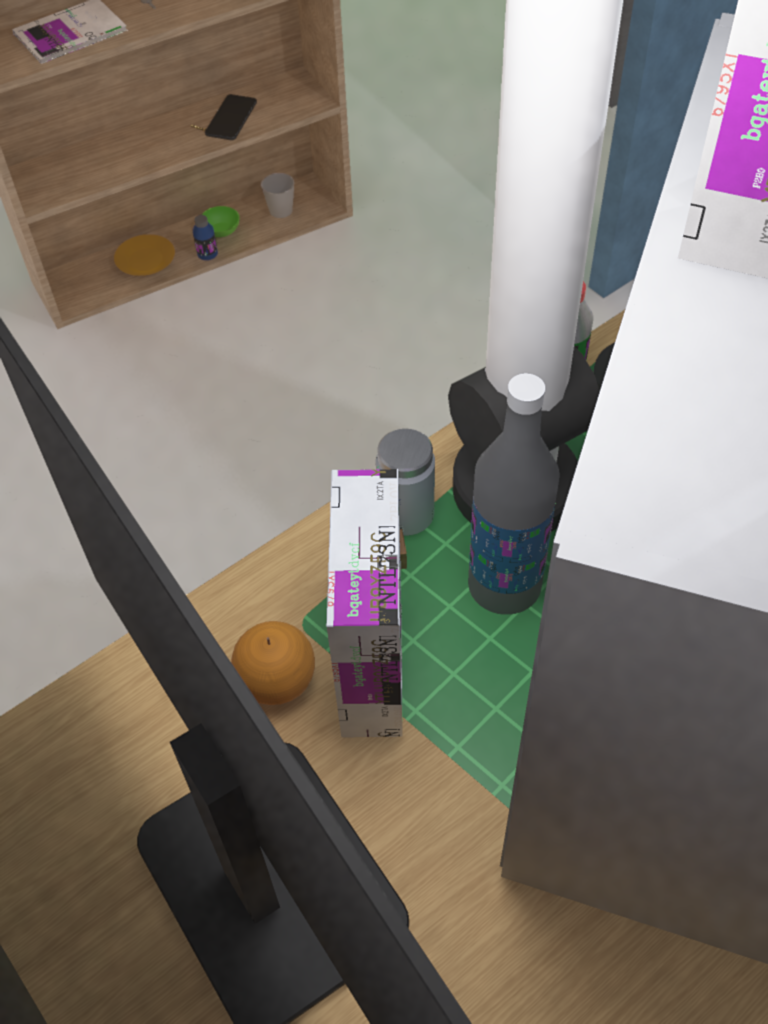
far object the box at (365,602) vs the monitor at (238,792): The box.
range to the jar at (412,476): 1.137 m.
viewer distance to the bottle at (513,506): 1.011 m.
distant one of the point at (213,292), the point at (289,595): The point at (213,292).
